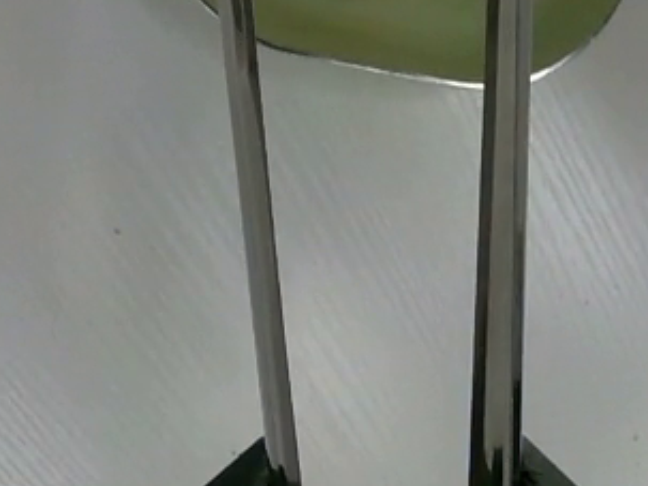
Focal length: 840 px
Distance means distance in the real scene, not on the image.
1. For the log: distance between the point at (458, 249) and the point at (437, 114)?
4.7 cm
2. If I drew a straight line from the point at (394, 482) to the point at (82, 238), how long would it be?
14.1 cm
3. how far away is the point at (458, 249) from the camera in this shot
29.5 cm
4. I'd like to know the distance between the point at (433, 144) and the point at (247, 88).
6.4 cm
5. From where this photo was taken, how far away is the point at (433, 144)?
28.7 cm
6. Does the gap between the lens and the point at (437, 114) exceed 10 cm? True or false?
true
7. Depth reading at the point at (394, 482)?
30.7 cm
